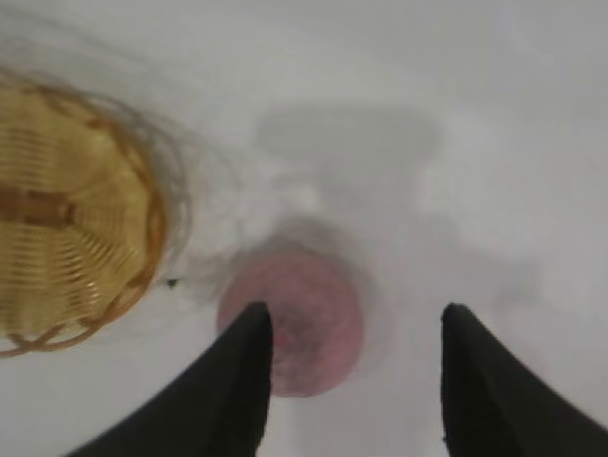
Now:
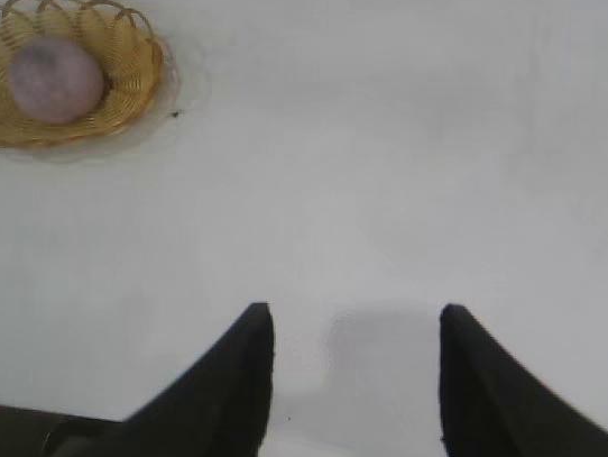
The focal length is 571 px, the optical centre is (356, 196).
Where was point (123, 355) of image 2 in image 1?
out of view
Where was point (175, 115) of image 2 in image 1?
[173, 284]
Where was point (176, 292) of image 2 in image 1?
out of view
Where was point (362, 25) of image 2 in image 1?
[505, 205]
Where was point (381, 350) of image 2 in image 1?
out of view
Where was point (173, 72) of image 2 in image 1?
[179, 210]
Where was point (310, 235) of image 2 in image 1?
out of view
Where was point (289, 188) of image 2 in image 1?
[328, 450]
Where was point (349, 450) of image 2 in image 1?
out of view
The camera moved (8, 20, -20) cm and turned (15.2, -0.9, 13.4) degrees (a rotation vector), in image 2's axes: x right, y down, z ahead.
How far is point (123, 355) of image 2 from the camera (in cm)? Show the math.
In image 1: out of view, so can't triangulate
Estimated depth ≈ 41.7 cm
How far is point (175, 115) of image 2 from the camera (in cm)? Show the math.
In image 1: (173, 284)
Lens distortion: small
Without the rotation = (173, 284) rotated by (-15.2, 0.9, -13.4) degrees = (213, 492)
Shift in y = 492 - 115 = 377 px
Pixels from centre = 492 - 196 = 296 px
Depth = (focal length · move down - pixels from centre · move ahead) / shift = (571 · 20 - 296 · (-20)) / 377 = (11420 - (-5920)) / 377 = 17340 / 377 = 46.0 cm
